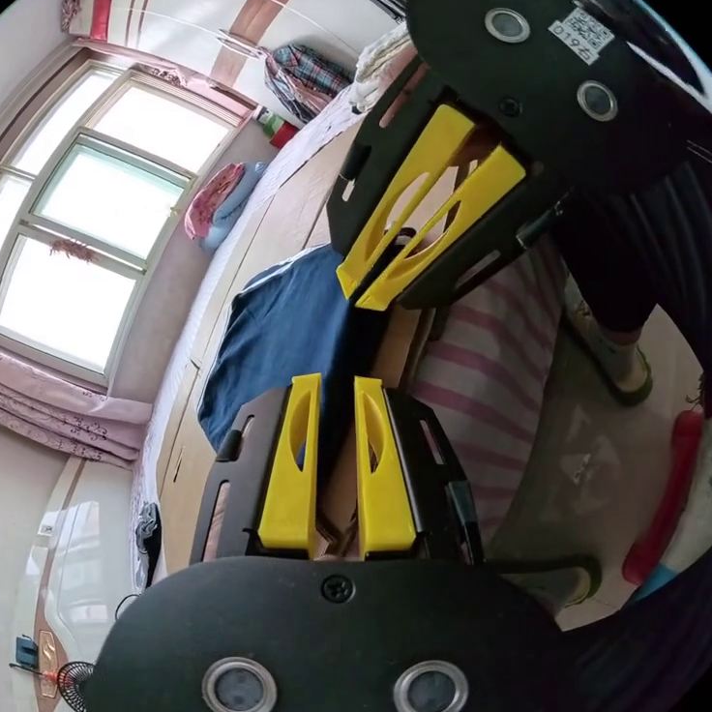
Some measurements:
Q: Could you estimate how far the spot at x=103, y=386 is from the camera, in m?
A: 1.978 m
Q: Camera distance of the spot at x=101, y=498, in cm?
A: 152.4 cm
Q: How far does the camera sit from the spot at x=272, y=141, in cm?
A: 264.2 cm
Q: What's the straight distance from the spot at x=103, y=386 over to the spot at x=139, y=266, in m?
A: 1.313 m
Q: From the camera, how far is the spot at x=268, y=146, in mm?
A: 2655 mm
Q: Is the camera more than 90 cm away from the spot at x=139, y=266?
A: yes
